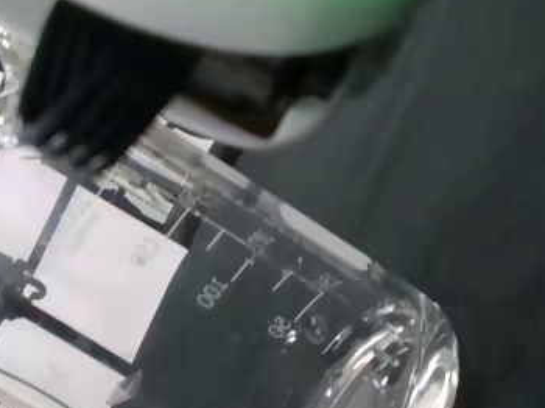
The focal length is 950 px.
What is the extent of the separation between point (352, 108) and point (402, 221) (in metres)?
0.143

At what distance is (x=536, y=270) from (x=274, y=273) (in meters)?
0.047

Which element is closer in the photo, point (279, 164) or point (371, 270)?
point (371, 270)

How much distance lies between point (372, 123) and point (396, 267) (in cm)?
11.7

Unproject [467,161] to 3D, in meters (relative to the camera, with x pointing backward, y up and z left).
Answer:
(-0.231, 0.011, -0.048)

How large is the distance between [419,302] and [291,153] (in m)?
0.265

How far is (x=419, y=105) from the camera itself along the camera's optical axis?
0.980 ft

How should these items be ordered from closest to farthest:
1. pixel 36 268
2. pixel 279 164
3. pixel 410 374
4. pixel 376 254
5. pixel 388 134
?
pixel 36 268, pixel 410 374, pixel 376 254, pixel 388 134, pixel 279 164

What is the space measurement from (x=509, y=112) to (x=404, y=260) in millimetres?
44

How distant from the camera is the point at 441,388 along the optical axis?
0.168 m

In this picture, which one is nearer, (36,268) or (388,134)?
(36,268)

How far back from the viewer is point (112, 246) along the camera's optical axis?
15.9 cm

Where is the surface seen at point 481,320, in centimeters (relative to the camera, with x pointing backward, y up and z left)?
(-17.7, -2.2, -3.9)

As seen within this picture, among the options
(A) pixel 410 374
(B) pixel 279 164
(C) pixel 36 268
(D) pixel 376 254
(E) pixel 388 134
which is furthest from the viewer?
(B) pixel 279 164

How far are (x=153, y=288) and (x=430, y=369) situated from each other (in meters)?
0.052

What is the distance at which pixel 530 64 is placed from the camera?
0.232 metres

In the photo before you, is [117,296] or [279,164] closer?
[117,296]

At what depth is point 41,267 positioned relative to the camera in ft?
0.502

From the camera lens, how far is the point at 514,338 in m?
0.162

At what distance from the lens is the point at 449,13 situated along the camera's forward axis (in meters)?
0.335

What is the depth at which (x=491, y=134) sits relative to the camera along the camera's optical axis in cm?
22.8

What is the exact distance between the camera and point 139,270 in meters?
0.161

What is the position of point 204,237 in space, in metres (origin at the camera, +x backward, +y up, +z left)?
(-0.167, -0.006, 0.012)
